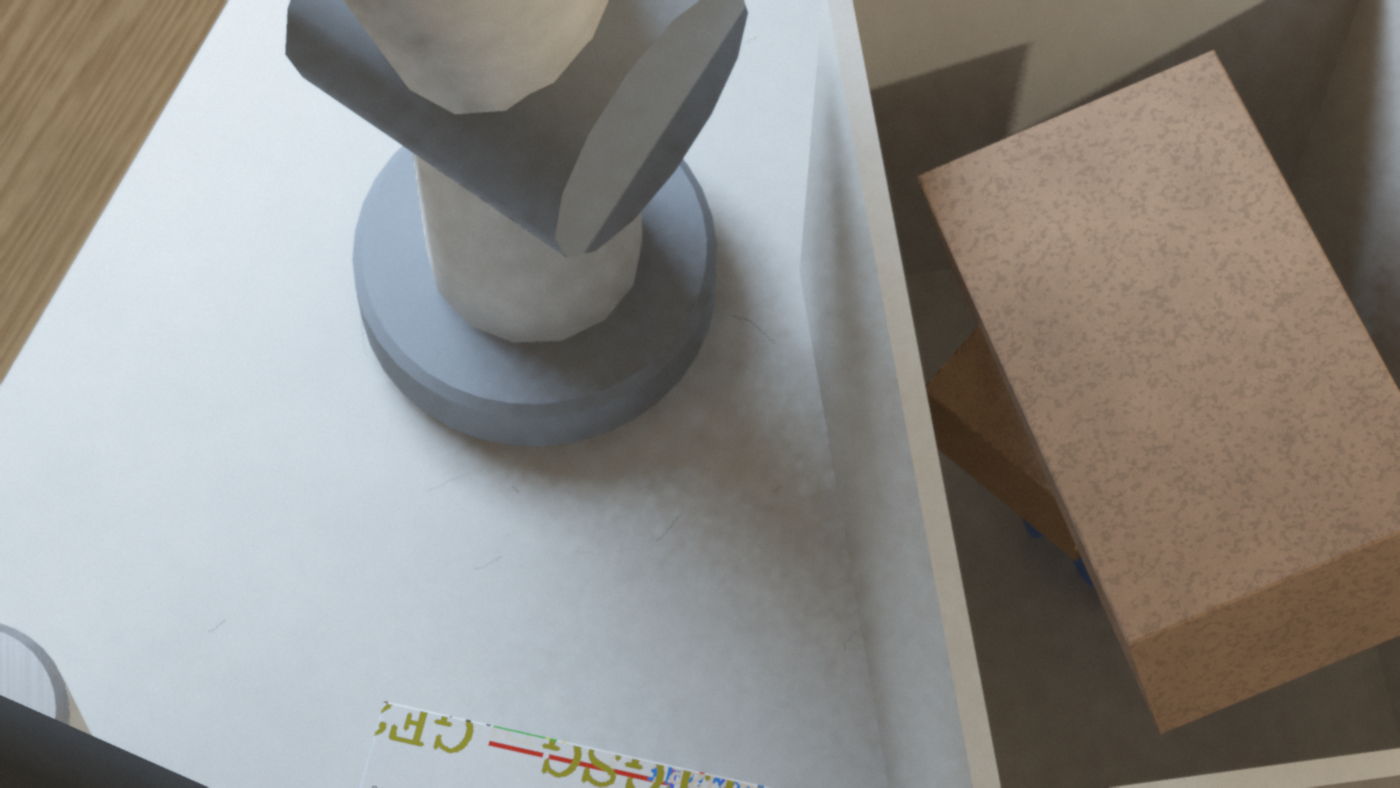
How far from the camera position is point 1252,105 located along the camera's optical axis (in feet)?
3.96

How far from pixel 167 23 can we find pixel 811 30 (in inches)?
40.24

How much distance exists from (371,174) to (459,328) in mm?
101

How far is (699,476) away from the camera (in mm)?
1263

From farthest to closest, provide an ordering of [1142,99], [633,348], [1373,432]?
[633,348] → [1142,99] → [1373,432]

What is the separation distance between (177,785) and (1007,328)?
38.2 centimetres

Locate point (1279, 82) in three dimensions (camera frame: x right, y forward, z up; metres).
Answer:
(0.212, 1.195, 0.114)

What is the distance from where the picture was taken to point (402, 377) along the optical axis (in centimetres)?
125.6

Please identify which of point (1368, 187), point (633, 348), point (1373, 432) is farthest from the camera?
point (633, 348)

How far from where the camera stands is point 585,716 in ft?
4.01

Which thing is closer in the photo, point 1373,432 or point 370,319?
point 1373,432

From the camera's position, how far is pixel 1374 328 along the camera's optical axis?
1182mm

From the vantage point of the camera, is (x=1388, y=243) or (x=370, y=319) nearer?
(x=1388, y=243)

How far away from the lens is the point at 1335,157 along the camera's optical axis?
1.21 metres

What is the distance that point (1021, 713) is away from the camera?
122.1 centimetres

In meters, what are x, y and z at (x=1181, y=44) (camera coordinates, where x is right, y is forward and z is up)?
(0.171, 1.158, 0.124)

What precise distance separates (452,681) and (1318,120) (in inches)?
15.25

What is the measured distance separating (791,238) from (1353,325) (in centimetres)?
33.5

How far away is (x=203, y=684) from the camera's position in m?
1.23

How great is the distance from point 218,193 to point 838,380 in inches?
10.89

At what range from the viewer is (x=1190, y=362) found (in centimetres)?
102.8

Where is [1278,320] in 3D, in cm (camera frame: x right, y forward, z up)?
(18.2, 102.7, 2.3)

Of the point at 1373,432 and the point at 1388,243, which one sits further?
the point at 1388,243
